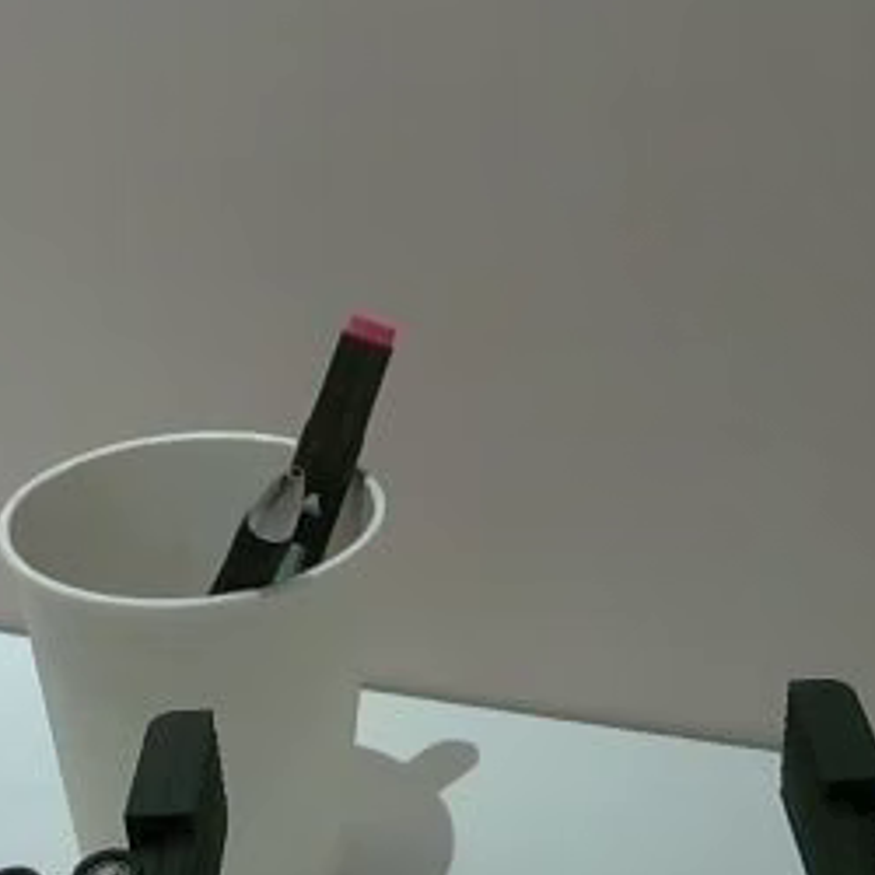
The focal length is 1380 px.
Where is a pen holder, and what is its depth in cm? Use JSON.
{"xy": [110, 540], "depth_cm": 34.8}
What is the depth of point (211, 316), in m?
0.417
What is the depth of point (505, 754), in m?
0.412
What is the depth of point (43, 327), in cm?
43.3
